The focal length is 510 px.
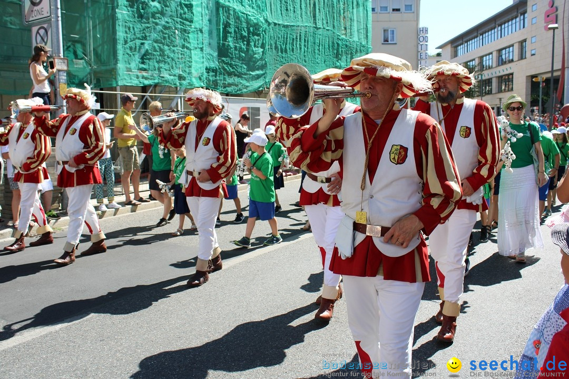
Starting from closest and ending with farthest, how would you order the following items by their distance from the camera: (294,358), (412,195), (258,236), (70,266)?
(412,195)
(294,358)
(70,266)
(258,236)

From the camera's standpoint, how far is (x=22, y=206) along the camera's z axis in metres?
7.21

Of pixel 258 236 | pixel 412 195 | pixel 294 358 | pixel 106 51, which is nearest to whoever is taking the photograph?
pixel 412 195

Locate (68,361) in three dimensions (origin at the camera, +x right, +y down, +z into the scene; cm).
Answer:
(-161, 128, 379)

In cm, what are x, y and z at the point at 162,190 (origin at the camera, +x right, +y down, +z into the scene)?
(-211, 1, 877)

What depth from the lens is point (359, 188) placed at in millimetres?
3008

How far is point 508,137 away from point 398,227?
4.84 metres

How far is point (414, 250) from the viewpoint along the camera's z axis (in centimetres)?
296

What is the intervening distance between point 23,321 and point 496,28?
7788 centimetres

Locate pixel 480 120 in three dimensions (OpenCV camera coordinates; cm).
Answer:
(166, -58, 431)

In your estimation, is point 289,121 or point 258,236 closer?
point 289,121

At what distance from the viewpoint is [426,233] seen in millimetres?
2846

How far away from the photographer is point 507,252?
261 inches

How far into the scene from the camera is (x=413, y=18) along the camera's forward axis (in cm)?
4691

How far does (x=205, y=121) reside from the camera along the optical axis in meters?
5.75

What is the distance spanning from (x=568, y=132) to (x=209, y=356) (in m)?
10.7

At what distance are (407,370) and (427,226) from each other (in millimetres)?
823

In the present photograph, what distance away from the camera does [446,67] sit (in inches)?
173

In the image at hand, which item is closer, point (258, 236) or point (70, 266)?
point (70, 266)

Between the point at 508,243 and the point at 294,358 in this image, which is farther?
the point at 508,243

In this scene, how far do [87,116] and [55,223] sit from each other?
2809mm

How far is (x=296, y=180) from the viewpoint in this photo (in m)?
15.6

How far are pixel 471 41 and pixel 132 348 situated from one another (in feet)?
279
